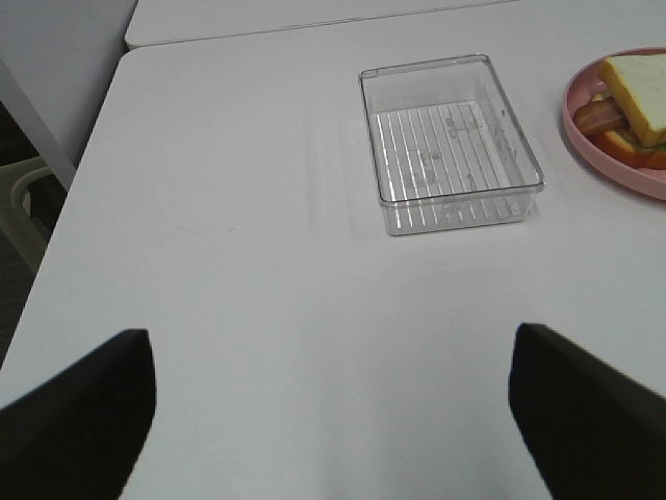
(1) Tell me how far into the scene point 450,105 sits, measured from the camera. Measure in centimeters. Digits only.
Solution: 55.7
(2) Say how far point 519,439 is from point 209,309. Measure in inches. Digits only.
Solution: 9.7
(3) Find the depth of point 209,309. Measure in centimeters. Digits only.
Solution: 42.0
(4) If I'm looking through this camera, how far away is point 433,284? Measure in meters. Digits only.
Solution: 0.415
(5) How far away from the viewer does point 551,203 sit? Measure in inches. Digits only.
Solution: 18.0
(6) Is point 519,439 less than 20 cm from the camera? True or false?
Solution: False.
